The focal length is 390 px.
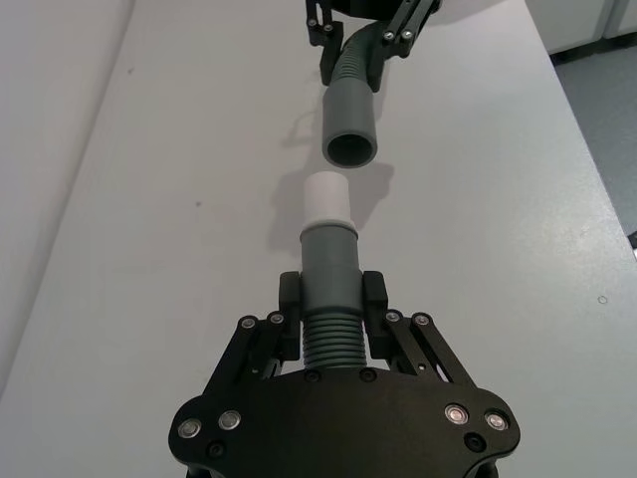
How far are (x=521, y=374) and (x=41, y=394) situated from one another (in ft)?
1.12

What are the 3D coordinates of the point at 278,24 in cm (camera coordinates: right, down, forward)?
(-5.5, -30.5, 54.8)

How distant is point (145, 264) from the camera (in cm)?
35.1

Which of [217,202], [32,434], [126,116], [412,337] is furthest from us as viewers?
[126,116]

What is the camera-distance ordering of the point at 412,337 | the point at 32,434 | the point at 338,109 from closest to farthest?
the point at 412,337 < the point at 338,109 < the point at 32,434

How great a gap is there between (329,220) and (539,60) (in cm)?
33.3

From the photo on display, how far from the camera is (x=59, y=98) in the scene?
49.2 cm

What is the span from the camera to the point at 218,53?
1.757ft

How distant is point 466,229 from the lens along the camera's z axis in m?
0.30

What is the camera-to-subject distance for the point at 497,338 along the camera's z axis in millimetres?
259

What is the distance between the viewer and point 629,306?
0.828 ft

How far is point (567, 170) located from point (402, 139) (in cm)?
13.8

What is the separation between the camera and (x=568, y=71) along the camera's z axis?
1.44 meters

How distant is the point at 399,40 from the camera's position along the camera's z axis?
8.64 inches

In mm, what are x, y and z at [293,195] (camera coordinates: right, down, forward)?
(-22, -41, 360)

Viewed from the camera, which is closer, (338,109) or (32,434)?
(338,109)

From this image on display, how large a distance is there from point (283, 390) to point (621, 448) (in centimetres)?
22.1

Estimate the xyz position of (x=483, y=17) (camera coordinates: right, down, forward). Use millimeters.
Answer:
(181, -243, 422)

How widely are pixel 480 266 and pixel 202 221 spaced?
0.24m

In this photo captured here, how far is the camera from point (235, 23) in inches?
22.73

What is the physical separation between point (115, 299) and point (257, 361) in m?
0.26

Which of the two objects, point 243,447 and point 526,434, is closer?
point 243,447

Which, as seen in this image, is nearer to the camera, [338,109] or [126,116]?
[338,109]
